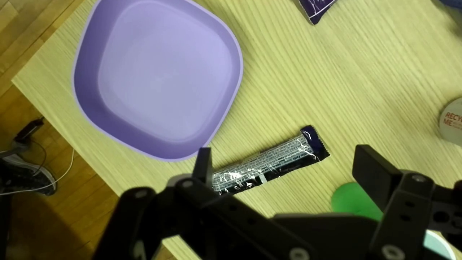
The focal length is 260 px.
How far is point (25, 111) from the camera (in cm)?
117.9
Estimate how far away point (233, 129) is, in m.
0.34
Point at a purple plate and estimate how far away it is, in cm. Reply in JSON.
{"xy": [166, 79], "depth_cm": 32.7}
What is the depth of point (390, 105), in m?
0.31
